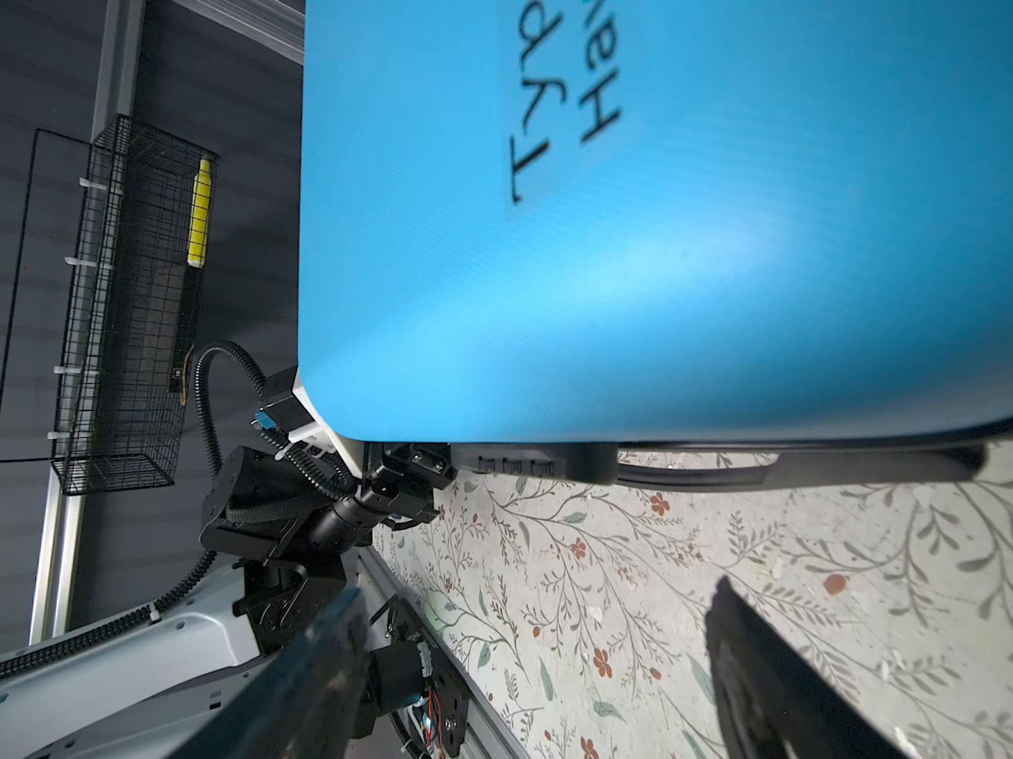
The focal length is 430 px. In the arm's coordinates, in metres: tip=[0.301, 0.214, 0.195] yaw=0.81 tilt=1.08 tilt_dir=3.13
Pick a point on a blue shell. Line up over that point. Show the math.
Blue shell: at (677, 263)
Going straight down, the gripper lands at: (535, 613)
Error right in the picture ≈ 0.052 m
Error up in the picture ≈ 0.052 m
Picture right, in the arm's axes = (cos(yaw), sin(yaw)) = (cos(0.81), sin(0.81)) = (0.689, 0.724)
Picture up, in the arm's axes = (-sin(yaw), cos(yaw)) = (-0.724, 0.689)
Move = error right × picture right + error up × picture up = 0.052 × (0.689, 0.724) + 0.052 × (-0.724, 0.689) = (-0.002, 0.073) m
Goal = tip + move = (0.301, 0.214) + (-0.002, 0.073) = (0.299, 0.287) m
Distance to move = √((-0.002)² + 0.073²) = 0.073 m
Lined up before the move (within 0.02 m)? 0.073 ≥ 0.02, so no
